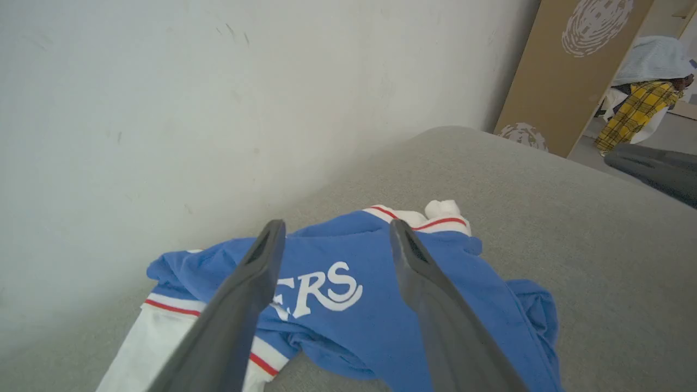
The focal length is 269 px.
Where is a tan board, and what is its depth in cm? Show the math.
Location: (566, 70)
Opposite edges: (525, 48), (610, 80)
Span in pixels = sqrt((610 - 525)^2 + (80 - 48)^2) = 91 px
Real span: about 24.1 cm
Distance = focal length * real span / span in pixels = 269 * 24.1 / 91 = 71.2 cm
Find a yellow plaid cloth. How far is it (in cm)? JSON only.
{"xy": [636, 111], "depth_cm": 100.5}
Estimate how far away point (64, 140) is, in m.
0.262
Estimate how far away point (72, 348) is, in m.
0.225
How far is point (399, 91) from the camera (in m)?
0.578
